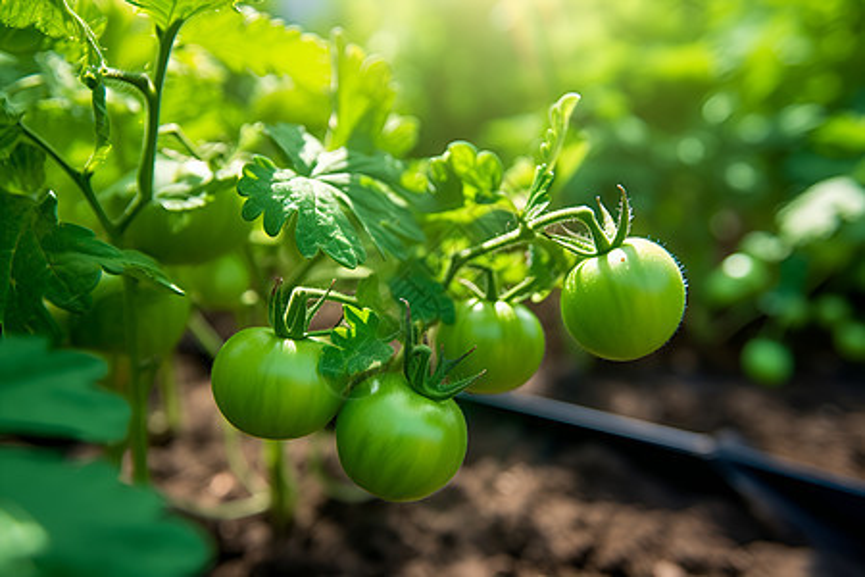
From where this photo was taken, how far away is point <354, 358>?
About 37.5 centimetres.
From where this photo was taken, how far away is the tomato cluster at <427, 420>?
About 37.9 centimetres.
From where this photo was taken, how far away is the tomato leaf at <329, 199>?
About 39.4 centimetres.
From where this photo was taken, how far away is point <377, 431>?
About 37.5 centimetres.
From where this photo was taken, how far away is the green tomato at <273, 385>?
About 37.8 centimetres.
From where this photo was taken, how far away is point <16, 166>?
About 41.2 centimetres.
